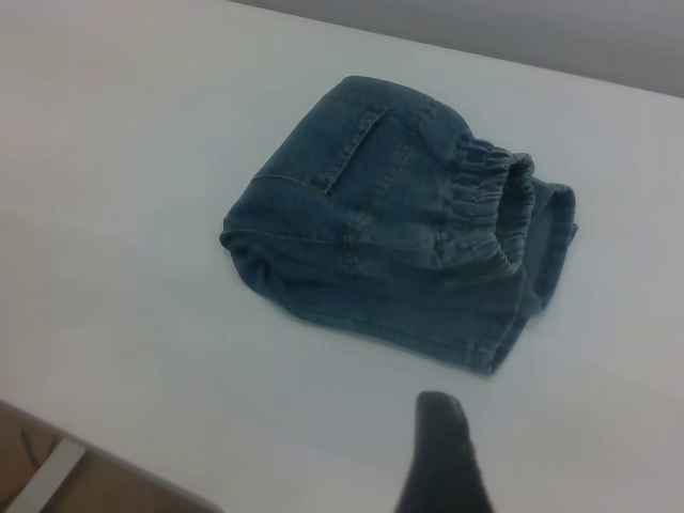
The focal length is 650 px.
[request] closer one? point x=515, y=82 / point x=115, y=445
Reply in plain English.
[reply] Of point x=515, y=82 and point x=115, y=445, nearest the camera position is point x=115, y=445.
[request] i need the depth for point x=678, y=265
Use cm. Reply in plain English.
[reply] Looking through the camera, point x=678, y=265 is about 53.9 cm away.
[request] Estimate depth: point x=558, y=239. Use cm. Reply in plain English.
[reply] The range from the camera to point x=558, y=239 is 52.1 cm.
[request] I'm trying to figure out how much farther back point x=83, y=364 is than point x=336, y=486. Any idea (cm)? Reply in plain English.
[reply] The camera's distance to point x=83, y=364 is greater than its distance to point x=336, y=486 by 7.0 cm.
[request] Say how far point x=115, y=445 is from point x=648, y=432. Use cm. Reply in plain English.
[reply] The straight-line distance between point x=115, y=445 and point x=648, y=432 is 36.4 cm.
[request] How far back from the lens is point x=648, y=432 (cm)? Reply in plain English.
[reply] The z-distance from the camera to point x=648, y=432 is 44.4 cm.
[request] Report the point-to-point distance between point x=558, y=239 and point x=336, y=486. Use cm. Reply in plain English.
[reply] distance from point x=558, y=239 to point x=336, y=486 is roughly 26.0 cm
